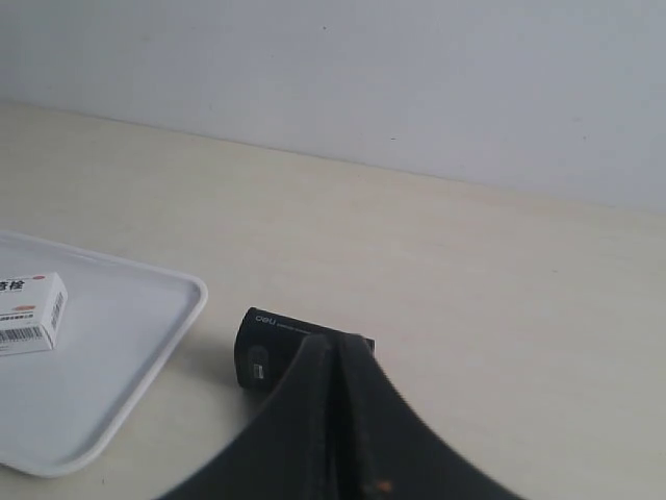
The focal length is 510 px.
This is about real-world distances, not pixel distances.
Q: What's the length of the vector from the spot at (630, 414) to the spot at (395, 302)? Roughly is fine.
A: Roughly 20 centimetres in a straight line.
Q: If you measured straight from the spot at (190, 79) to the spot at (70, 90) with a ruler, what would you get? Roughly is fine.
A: Around 20 centimetres.
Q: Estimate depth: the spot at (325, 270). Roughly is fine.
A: Approximately 50 centimetres.
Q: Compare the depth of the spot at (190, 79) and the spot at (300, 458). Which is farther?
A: The spot at (190, 79), I'd say.
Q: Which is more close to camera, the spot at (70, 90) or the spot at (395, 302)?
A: the spot at (395, 302)
